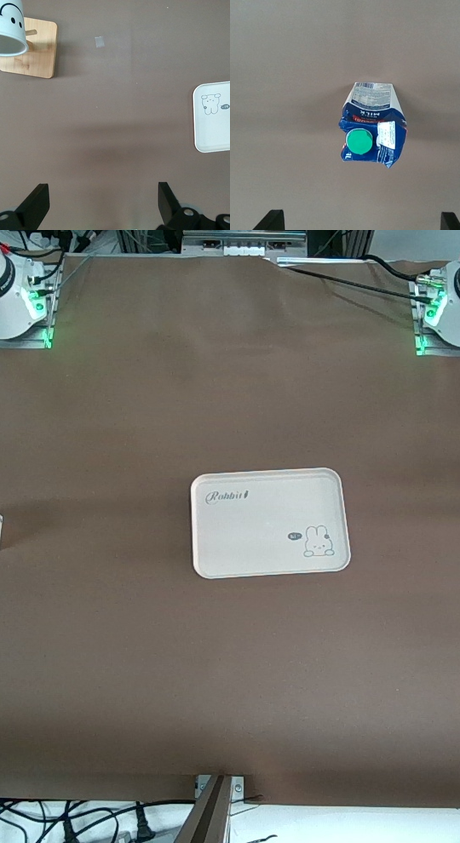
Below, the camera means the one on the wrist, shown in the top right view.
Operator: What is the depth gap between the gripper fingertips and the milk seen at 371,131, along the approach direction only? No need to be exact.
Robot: 17 cm.
